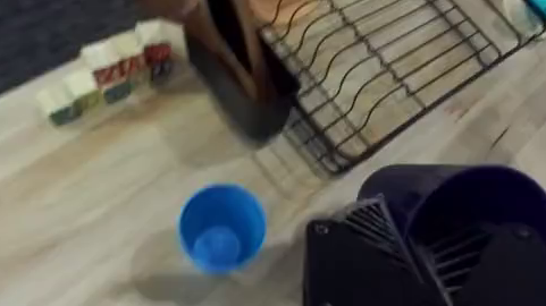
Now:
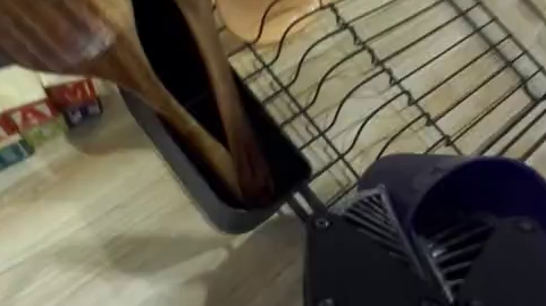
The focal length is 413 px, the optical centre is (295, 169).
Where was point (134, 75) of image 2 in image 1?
[204, 31]
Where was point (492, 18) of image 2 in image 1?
[453, 6]
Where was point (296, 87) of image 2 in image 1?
[301, 52]
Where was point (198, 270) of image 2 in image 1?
[234, 167]
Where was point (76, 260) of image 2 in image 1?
[159, 157]
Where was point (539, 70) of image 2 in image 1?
[489, 44]
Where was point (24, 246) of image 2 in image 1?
[128, 147]
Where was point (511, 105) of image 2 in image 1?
[465, 70]
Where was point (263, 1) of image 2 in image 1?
out of view
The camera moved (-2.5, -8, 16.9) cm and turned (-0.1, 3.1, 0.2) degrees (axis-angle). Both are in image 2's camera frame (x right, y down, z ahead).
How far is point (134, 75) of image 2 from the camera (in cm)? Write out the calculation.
Same point in image 1: (204, 31)
Lens distortion: small
With the camera's turn undone = (204, 31) rotated by (0.1, -3.1, -0.2) degrees = (180, 29)
Parallax in x = 180 - 134 = 46 px
Pixels from centre = 180 - 295 = -115 px
Depth = (focal length * move right - pixels from centre * move ahead) / parallax = (413 * (-2.5) - (-115) * 16.9) / 46 = (-1032.5 - (-1943.5)) / 46 = 911 / 46 = 19.8 cm
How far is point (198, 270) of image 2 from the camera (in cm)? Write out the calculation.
Same point in image 1: (234, 167)
Lens distortion: small
With the camera's turn undone = (234, 167) rotated by (0.1, -3.1, -0.2) degrees = (211, 167)
Parallax in y = 167 - 270 = -103 px
Pixels from centre = 167 - 169 = -2 px
Depth = (focal length * move down - pixels from centre * move ahead) / parallax = (413 * (-8) - (-2) * 16.9) / (-103) = (-3304 - (-33.8)) / (-103) = -3270.2 / (-103) = 31.7 cm
